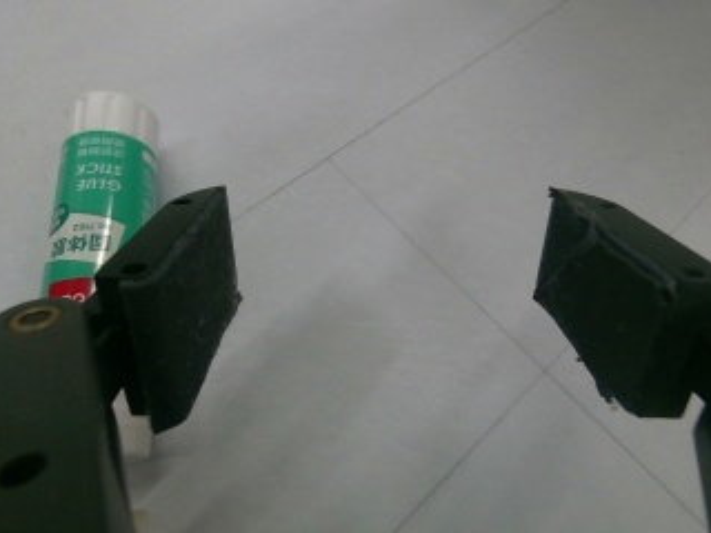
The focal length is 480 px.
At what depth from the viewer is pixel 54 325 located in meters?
0.070

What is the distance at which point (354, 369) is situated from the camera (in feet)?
0.418

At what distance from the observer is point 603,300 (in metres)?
0.086

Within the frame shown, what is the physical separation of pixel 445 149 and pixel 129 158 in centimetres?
9.7

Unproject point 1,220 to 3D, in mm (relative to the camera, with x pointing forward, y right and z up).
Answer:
(138, -103, 13)

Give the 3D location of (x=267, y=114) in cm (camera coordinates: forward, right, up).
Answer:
(16.3, -3.0, 5.2)

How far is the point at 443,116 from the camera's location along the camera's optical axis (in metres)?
0.168

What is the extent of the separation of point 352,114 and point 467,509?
0.410ft

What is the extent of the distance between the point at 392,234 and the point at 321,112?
52 millimetres

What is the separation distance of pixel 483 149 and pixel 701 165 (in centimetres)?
7.8

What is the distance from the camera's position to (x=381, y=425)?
0.399 ft

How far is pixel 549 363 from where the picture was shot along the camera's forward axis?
13.3 centimetres

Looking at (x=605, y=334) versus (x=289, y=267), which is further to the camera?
(x=289, y=267)

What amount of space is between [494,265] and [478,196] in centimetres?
2.4

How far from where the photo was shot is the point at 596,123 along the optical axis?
0.565 feet

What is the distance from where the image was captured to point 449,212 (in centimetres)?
15.1

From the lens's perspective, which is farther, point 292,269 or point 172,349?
point 292,269

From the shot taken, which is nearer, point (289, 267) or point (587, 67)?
point (289, 267)

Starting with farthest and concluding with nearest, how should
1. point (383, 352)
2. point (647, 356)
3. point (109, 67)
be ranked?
point (109, 67)
point (383, 352)
point (647, 356)

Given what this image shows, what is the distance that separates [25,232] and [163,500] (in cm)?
8.6

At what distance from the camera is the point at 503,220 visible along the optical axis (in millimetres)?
151

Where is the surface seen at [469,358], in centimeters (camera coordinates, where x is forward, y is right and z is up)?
(13.1, 3.1, -2.5)

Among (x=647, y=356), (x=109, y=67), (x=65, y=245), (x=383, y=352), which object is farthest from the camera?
(x=109, y=67)
